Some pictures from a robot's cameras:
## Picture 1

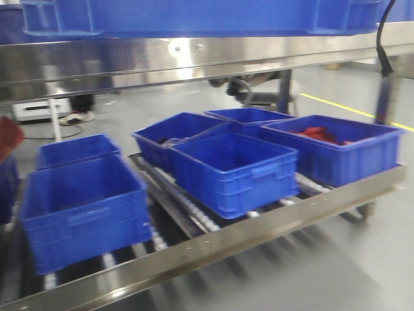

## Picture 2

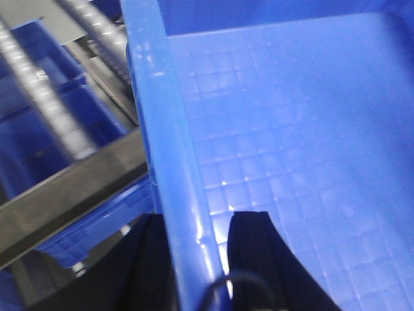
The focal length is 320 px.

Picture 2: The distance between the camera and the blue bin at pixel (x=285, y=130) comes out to 30.1 cm.
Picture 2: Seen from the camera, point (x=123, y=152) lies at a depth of 42.1 cm.
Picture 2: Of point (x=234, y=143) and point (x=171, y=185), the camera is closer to point (x=171, y=185).
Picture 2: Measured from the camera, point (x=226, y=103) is 30.4 cm away.
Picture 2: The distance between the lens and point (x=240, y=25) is 33.8 cm.
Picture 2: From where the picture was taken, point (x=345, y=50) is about 34.7 cm away.
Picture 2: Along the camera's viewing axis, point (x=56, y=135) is 44.4 cm out.
